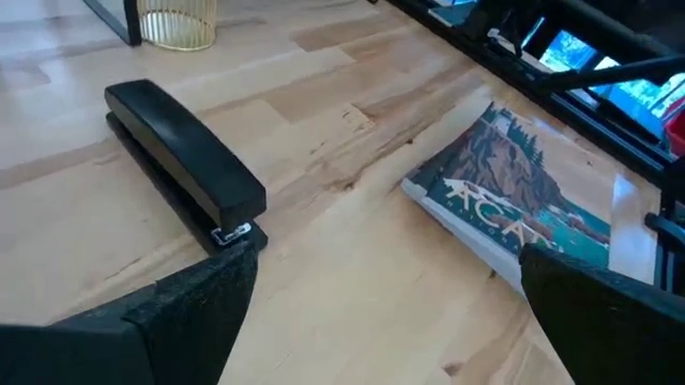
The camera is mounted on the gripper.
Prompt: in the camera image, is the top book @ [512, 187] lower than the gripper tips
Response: No.

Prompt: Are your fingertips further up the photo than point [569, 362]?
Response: Yes.

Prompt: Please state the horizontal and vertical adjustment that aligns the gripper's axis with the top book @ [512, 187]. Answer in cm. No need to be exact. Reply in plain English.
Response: Move 14 centimeters right and 4 centimeters down.

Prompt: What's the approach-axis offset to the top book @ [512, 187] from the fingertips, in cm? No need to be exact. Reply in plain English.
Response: Roughly 20 centimeters ahead of the tips.

